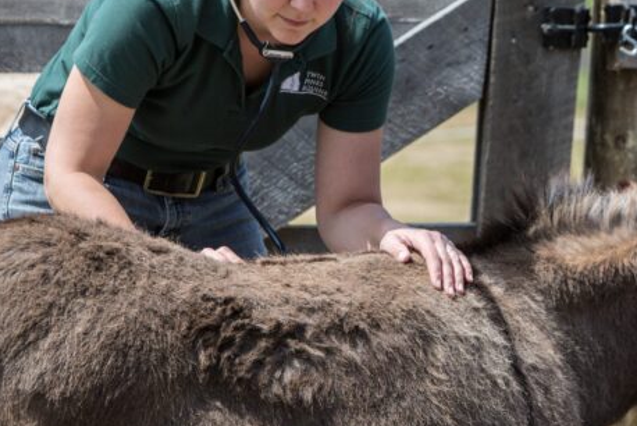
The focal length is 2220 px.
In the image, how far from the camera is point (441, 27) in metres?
8.52

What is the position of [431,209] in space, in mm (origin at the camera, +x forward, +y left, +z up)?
(20551, -1050, 32)

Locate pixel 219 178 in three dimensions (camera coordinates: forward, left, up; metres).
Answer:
(7.15, 0.32, 0.11)

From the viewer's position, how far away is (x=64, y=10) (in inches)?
329

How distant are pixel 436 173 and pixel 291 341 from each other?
61.6 ft

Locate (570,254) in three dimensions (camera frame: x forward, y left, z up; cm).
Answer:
(605, -69, -11)

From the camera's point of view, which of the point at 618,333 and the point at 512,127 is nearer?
the point at 618,333

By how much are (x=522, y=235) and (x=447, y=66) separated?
96.9 inches

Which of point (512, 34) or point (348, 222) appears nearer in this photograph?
point (348, 222)

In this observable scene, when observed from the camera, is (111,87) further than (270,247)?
No

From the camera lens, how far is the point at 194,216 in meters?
7.05

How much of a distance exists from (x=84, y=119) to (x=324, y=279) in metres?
0.84

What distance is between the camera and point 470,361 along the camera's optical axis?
18.1 ft

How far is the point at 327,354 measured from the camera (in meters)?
5.29

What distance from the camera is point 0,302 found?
5.01 metres

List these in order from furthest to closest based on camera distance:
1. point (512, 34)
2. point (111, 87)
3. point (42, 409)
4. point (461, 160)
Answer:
point (461, 160)
point (512, 34)
point (111, 87)
point (42, 409)

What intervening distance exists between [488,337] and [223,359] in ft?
2.71

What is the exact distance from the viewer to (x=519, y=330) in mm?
5763

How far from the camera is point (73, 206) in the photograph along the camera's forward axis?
5.82 m

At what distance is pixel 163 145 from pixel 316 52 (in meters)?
0.56

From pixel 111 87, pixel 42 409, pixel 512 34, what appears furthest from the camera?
pixel 512 34

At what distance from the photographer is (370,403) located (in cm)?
527

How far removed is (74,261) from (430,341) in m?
0.92
